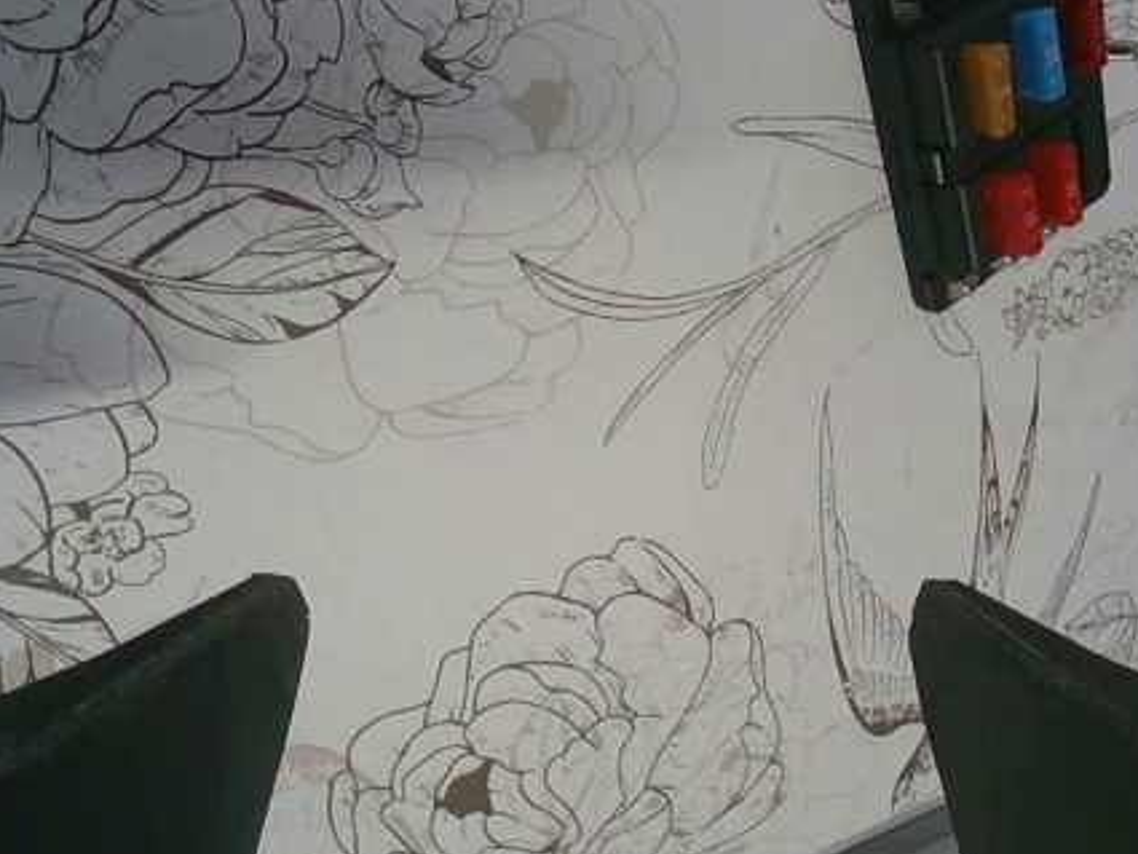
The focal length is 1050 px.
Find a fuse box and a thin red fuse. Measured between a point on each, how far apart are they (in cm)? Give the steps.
Fuse box: pixel (981, 6), depth ~ 21.9 cm
Thin red fuse: pixel (1053, 161), depth ~ 23.4 cm
Difference in the image plane ~ 3.5 cm
Depth difference = 23.4 - 21.9 = 1.5 cm
Distance = sqrt(difference in the image plane**2 + depth difference**2) = sqrt(3.5**2 + 1.5**2) = 3.8 cm
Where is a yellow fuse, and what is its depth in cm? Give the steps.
Location: (986, 73)
Opposite edges: (984, 45), (994, 135)
Size in pixels = sqrt((994 - 984)**2 + (135 - 45)**2) = 91 px
Actual size ~ 1.8 cm
Distance = focal length * actual size / size in pixels = 1050 * 1.8 / 91 = 20.8 cm
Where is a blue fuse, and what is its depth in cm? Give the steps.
Location: (1040, 78)
Opposite edges: (1030, 9), (1044, 101)
Size in pixels = sqrt((1044 - 1030)**2 + (101 - 9)**2) = 93 px
Actual size ~ 1.9 cm
Distance = focal length * actual size / size in pixels = 1050 * 1.9 / 93 = 21.5 cm
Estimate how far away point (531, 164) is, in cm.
20.1
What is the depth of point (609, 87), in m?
0.20
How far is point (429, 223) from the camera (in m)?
0.20
